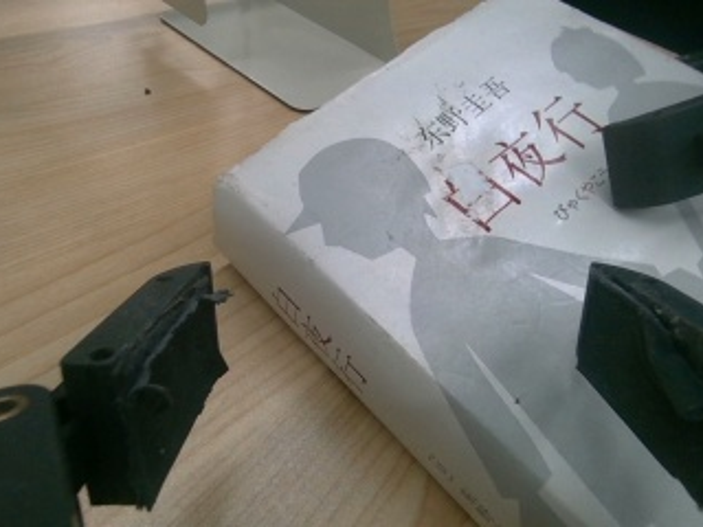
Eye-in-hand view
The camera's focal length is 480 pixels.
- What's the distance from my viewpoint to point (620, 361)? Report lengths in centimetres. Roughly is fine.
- Looks like 8 centimetres.
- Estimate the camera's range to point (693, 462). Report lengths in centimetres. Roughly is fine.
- I'd say 7 centimetres.
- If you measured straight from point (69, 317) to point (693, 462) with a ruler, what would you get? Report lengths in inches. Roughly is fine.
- They're about 6 inches apart.
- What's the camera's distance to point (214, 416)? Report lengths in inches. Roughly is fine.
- Roughly 5 inches from the viewpoint.
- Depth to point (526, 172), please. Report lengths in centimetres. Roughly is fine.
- About 14 centimetres.
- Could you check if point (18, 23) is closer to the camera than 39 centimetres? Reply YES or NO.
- YES
